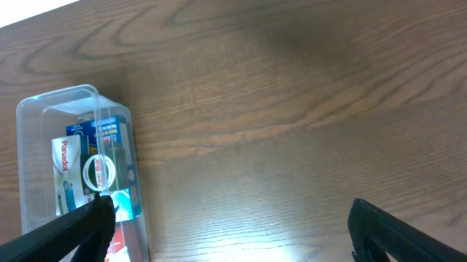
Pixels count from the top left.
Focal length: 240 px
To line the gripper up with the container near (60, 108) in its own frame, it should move 28.1 cm to the left and 5.7 cm down.
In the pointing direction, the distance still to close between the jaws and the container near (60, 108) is 29.0 cm.
